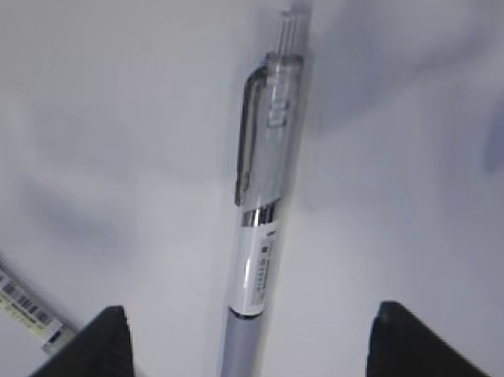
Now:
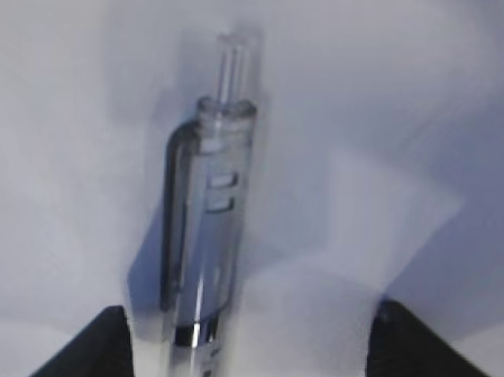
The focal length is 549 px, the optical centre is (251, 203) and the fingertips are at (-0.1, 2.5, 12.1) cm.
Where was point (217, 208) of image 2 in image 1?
[275, 124]
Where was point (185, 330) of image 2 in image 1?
[249, 213]
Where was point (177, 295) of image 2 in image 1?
[246, 187]
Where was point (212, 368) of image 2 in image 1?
[268, 246]
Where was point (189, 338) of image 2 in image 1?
[251, 220]
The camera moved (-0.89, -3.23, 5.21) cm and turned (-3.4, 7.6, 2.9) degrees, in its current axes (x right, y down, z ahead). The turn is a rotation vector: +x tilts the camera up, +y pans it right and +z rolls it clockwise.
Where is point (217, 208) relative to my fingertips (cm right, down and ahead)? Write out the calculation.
Match in image 1: (275, 124)
Lens distortion: small
Without the rotation = (275, 124) rotated by (3.4, -7.6, -2.9) degrees = (197, 91)
Parallax in y = 91 - 208 = -117 px
Pixels from centre = 91 - 203 = -112 px
Depth = (focal length * move down - pixels from centre * move ahead) / parallax = (549 * (-3.23) - (-112) * 5.21) / (-117) = (-1773.27 - (-583.52)) / (-117) = -1189.75 / (-117) = 10.2 cm
Right of the camera = (x - centre x) * depth / focal length = (217 - 251) * 10.2 / 549 = -0.6 cm
Down from the camera = (y - centre y) * depth / focal length = (208 - 203) * 10.2 / 549 = 0.1 cm
Offset = (right, down, depth) - fingertips = (-0.6, 0.1, 10.2) - (-0.1, 2.5, 12.1) = (-0.5, -2.4, -1.9) cm
Is that point where the fingertips would close? no
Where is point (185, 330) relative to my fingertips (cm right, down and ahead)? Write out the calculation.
Match in image 1: (249, 213)
Lens distortion: small
Without the rotation = (249, 213) rotated by (3.4, -7.6, -2.9) degrees = (175, 182)
Parallax in y = 182 - 330 = -148 px
Pixels from centre = 182 - 203 = -21 px
Depth = (focal length * move down - pixels from centre * move ahead) / parallax = (549 * (-3.23) - (-21) * 5.21) / (-148) = (-1773.27 - (-109.41)) / (-148) = -1663.86 / (-148) = 11.2 cm
Right of the camera = (x - centre x) * depth / focal length = (185 - 251) * 11.2 / 549 = -1.3 cm
Down from the camera = (y - centre y) * depth / focal length = (330 - 203) * 11.2 / 549 = 2.6 cm
Offset = (right, down, depth) - fingertips = (-1.3, 2.6, 11.2) - (-0.1, 2.5, 12.1) = (-1.2, 0.1, -0.9) cm
Is that point where the fingertips would close? yes
